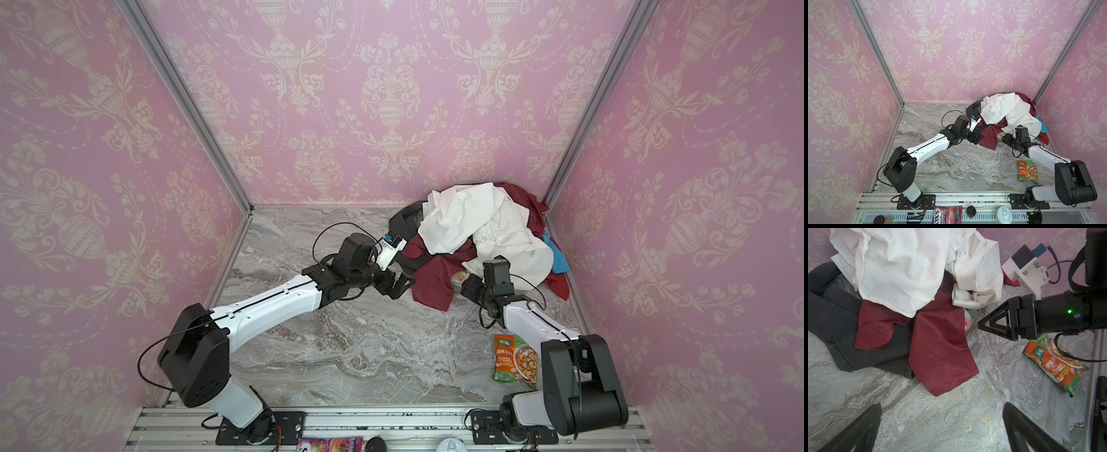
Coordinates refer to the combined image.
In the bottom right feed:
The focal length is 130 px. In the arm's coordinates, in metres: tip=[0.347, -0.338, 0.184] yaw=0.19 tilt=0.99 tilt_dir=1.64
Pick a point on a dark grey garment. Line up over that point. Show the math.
Dark grey garment: at (826, 315)
Where the gripper would land: (925, 413)
Offset right in the picture ≈ -0.212 m
Offset up in the picture ≈ 0.164 m
Picture right, in the arm's axes = (cos(yaw), sin(yaw)) = (cos(0.19), sin(0.19)) = (0.982, 0.189)
Picture up, in the arm's axes = (-sin(yaw), cos(yaw)) = (-0.189, 0.982)
Move = offset right × picture right + offset up × picture up = -0.212 × (0.982, 0.189) + 0.164 × (-0.189, 0.982) = (-0.239, 0.121) m
Goal = tip + move = (0.347, -0.338) + (-0.239, 0.121) = (0.108, -0.217) m
Distance to move = √((-0.239)² + 0.121²) = 0.268 m
Lined up before the move (within 0.02 m)? 0.268 ≥ 0.02, so no
